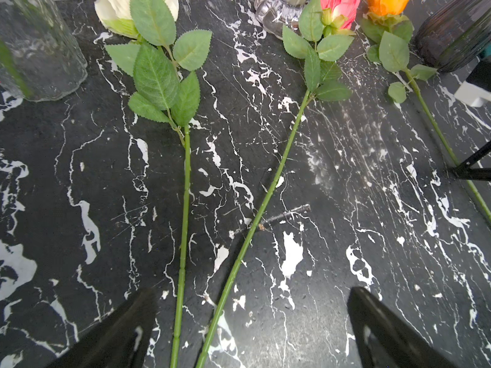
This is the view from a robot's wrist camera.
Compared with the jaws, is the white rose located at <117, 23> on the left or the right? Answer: Compared with the jaws, the white rose located at <117, 23> is off to the left.
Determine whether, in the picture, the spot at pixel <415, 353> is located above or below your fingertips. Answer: The spot at pixel <415, 353> appears below the fingertips in the picture.
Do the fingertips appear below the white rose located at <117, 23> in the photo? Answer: Yes.
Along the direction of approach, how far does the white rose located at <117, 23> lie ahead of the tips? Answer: The fingertips would draw even with the white rose located at <117, 23> after a forward move of 20.4 cm.
